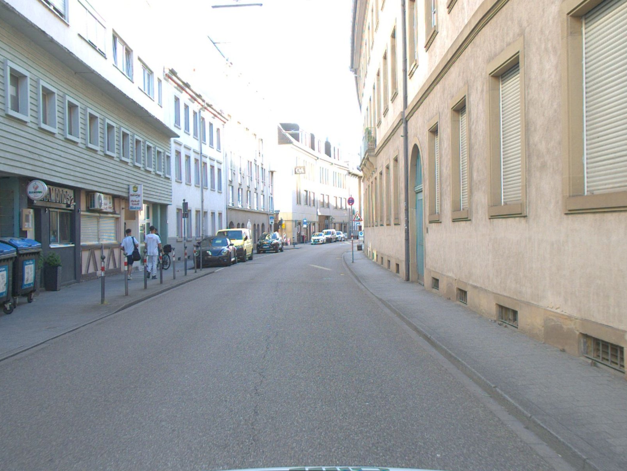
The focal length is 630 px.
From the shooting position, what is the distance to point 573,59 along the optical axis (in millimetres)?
7477

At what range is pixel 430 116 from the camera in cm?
1603

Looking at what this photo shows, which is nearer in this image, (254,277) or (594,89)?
(594,89)

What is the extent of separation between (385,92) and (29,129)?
46.9ft

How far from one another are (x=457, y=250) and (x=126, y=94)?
17.5 meters

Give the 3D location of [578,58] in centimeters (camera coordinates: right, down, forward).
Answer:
(311, -197, 745)

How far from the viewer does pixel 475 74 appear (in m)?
11.5

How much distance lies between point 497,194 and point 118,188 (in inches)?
667

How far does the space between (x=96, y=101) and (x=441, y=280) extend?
43.4 ft

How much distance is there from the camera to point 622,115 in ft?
22.1

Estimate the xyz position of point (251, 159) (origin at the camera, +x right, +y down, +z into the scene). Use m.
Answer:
(-5.77, -6.73, 58.86)

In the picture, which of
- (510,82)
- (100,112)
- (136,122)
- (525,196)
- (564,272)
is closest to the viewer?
(564,272)

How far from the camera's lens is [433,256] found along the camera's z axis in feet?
52.2

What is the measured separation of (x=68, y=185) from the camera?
763 inches

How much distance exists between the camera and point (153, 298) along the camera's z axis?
1585 centimetres

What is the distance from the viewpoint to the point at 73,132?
764 inches

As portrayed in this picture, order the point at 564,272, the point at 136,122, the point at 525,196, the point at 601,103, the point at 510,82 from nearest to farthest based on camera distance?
1. the point at 601,103
2. the point at 564,272
3. the point at 525,196
4. the point at 510,82
5. the point at 136,122

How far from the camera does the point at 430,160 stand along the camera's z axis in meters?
16.1

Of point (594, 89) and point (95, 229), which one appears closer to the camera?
point (594, 89)

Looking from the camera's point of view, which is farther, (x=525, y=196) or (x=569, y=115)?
(x=525, y=196)

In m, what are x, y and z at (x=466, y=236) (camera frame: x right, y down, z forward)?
(2.98, 0.01, 12.32)

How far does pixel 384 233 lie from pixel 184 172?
14.8 meters

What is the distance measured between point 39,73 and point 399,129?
1109 centimetres
